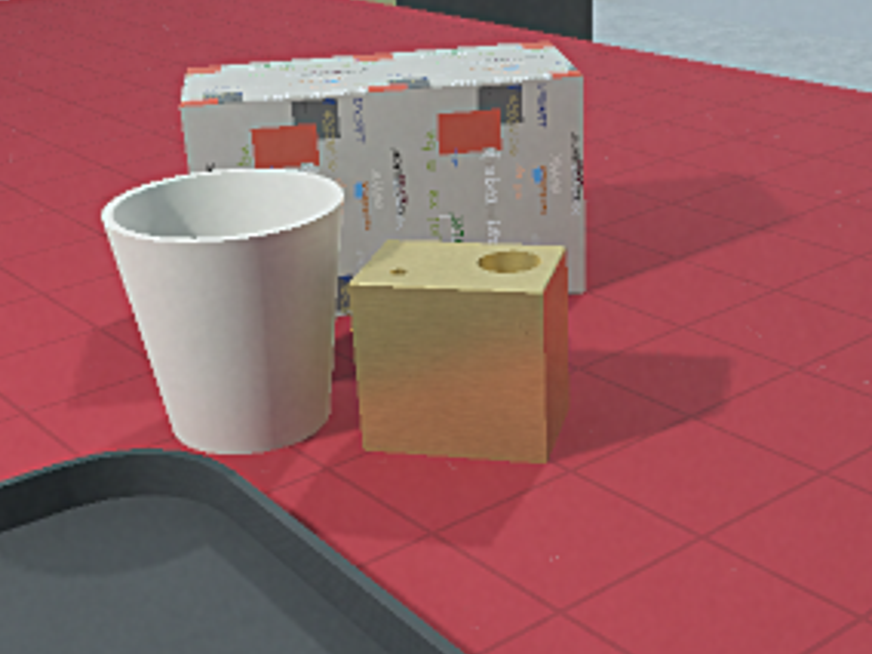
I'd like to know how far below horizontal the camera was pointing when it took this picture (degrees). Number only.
22
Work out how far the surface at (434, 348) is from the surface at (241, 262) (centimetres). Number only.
6.6
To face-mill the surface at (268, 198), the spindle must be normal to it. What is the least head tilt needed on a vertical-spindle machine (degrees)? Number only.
81
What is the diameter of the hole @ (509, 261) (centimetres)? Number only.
2.1
